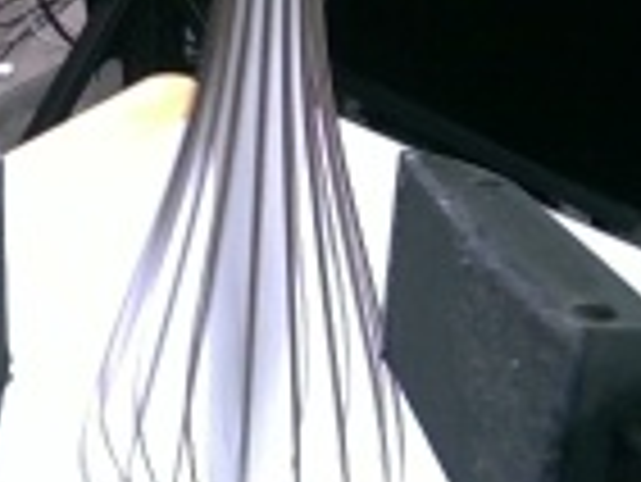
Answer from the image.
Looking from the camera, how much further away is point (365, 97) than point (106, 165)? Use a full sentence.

How much farther point (365, 97) is than point (106, 165) from the camera: 1.04m.

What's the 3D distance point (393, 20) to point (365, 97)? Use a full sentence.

In the real scene, point (393, 20) and point (365, 97) are separated by 0.15m, point to point.

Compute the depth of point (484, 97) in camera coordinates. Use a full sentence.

Looking through the camera, point (484, 97) is about 1.48m away.

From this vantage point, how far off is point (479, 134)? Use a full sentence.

The scene depth at point (479, 134) is 1.53m.

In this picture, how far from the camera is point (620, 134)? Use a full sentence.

Point (620, 134) has a depth from the camera of 1.39m.

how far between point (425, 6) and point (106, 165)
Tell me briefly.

Straight-line distance, point (425, 6) to point (106, 165): 0.96m.

